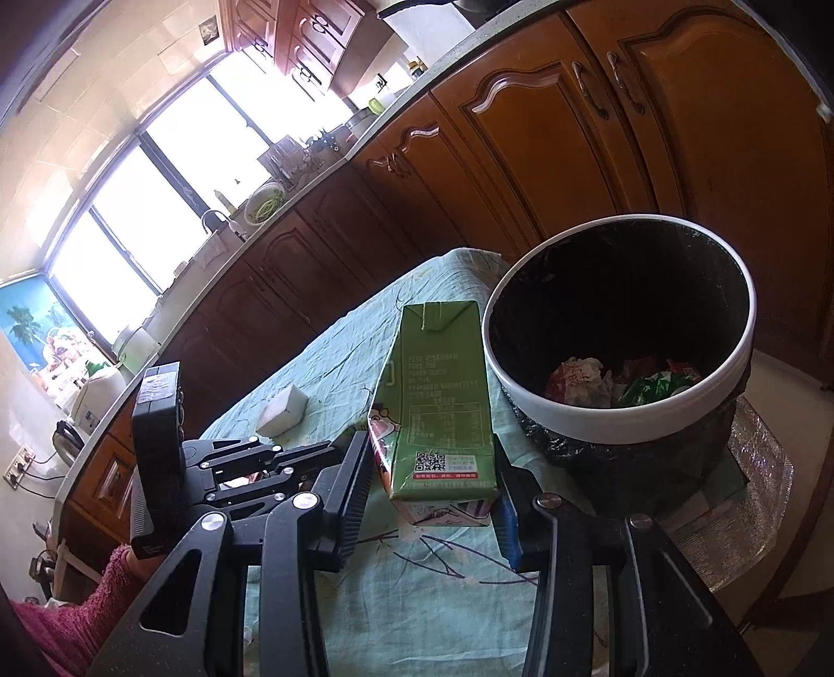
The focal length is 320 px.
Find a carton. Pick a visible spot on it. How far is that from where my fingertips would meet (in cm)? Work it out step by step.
Where the fingertips would meet: at (426, 446), depth ≈ 12.9 cm
Carton: at (430, 424), depth ≈ 10.9 cm
Ahead = object depth − fingertip depth = 10.9 − 12.9 = -2.0 cm
Right of the fingertips ≈ 0.1 cm
Down from the fingertips ≈ -1.4 cm
Straight-line distance = √(ahead² + right² + down²) = √((-2.0)² + 0.1² + (-1.4)²) = 2.4 cm
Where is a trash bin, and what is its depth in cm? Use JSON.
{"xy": [615, 290], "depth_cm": 25.9}
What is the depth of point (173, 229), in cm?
161.7
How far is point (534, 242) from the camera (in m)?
0.861
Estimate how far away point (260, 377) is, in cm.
157.0
